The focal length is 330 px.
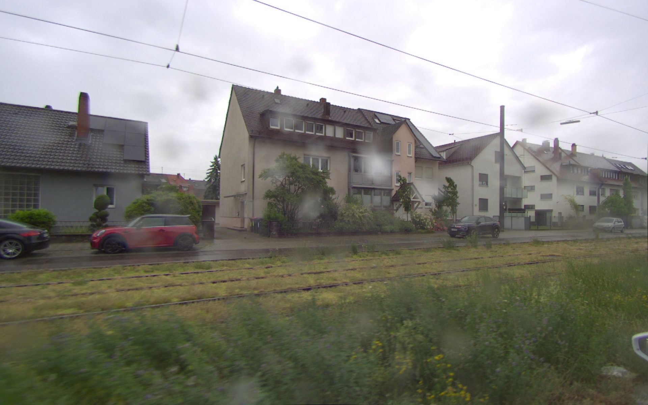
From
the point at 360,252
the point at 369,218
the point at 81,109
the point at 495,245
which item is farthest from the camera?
the point at 369,218

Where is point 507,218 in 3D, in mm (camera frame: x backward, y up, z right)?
(-35330, -1410, 19202)

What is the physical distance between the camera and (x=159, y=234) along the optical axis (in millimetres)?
13131

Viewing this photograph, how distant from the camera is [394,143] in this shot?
3072 centimetres

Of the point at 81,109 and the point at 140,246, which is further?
the point at 81,109

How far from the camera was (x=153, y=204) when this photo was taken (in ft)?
59.0

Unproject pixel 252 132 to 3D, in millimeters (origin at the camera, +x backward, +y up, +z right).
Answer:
(-24241, 5114, -5358)

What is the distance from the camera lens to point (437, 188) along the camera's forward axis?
34.6 meters

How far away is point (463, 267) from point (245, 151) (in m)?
19.1

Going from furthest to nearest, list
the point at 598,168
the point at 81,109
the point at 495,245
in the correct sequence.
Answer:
1. the point at 598,168
2. the point at 81,109
3. the point at 495,245

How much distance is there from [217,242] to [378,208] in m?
14.8

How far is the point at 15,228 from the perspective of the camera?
10.8 meters

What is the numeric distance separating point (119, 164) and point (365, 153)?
60.3ft

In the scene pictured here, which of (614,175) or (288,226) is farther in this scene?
(614,175)

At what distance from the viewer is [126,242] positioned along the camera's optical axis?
12.6 metres

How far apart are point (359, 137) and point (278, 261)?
22105 mm

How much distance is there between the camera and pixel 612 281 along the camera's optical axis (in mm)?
5713

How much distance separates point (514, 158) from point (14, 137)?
47584mm

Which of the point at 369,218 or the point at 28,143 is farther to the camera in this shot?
the point at 369,218

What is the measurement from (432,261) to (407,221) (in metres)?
16.4

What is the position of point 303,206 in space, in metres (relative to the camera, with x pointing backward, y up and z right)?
(-22.58, -0.09, -1.56)

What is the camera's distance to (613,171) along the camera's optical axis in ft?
183

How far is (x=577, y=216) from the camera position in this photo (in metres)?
40.8
